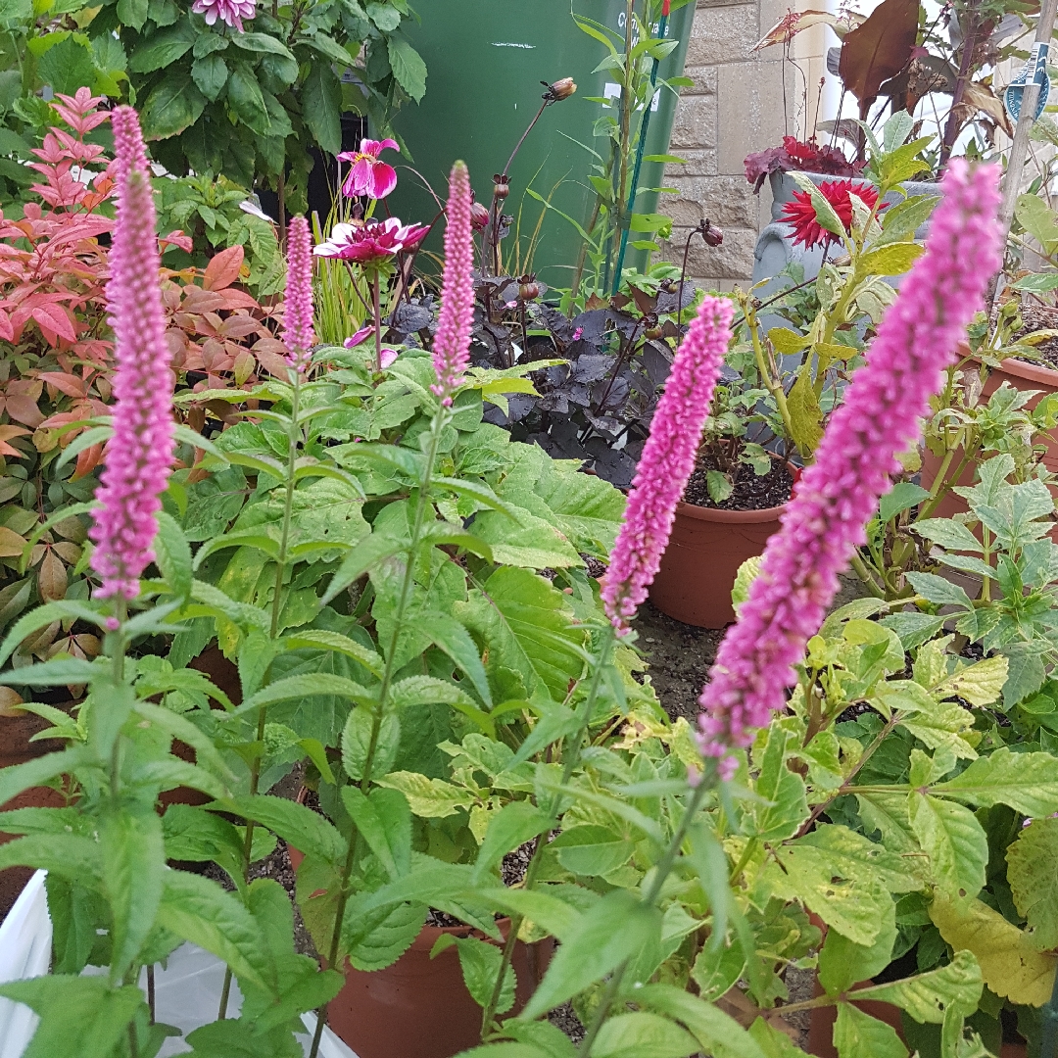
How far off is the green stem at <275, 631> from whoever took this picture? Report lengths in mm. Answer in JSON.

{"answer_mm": 872}

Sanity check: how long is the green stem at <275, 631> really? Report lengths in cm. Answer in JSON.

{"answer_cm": 41.2}

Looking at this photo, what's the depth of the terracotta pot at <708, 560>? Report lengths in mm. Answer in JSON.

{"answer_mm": 1525}

